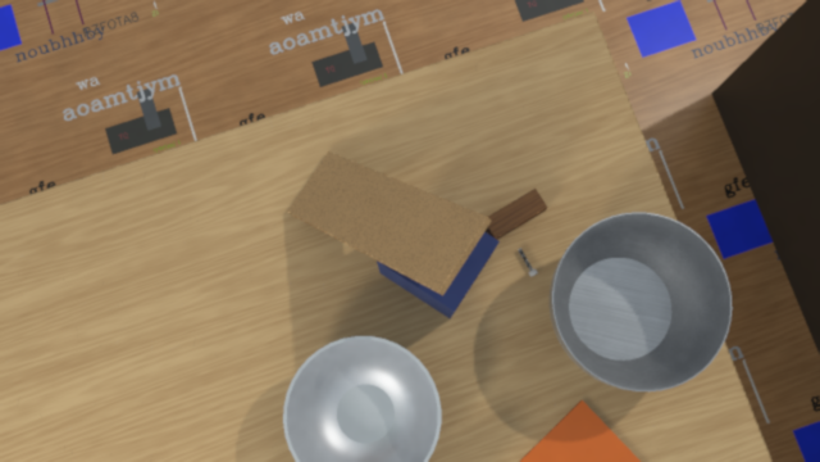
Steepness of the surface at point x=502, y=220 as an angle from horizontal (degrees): 0 deg
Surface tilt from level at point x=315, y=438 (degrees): 50 deg
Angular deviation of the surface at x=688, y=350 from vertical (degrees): 23 deg
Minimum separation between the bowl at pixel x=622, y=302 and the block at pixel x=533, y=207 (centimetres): 5.0 centimeters
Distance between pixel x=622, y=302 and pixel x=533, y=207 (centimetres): 12.4 centimeters
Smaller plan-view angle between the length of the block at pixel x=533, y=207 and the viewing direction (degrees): 60 deg
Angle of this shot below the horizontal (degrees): 80 deg
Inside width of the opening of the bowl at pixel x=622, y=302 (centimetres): 15.3 centimeters
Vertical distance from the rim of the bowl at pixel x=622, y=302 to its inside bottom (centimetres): 8.1 centimeters
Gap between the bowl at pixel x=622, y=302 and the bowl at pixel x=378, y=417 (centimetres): 11.6 centimeters
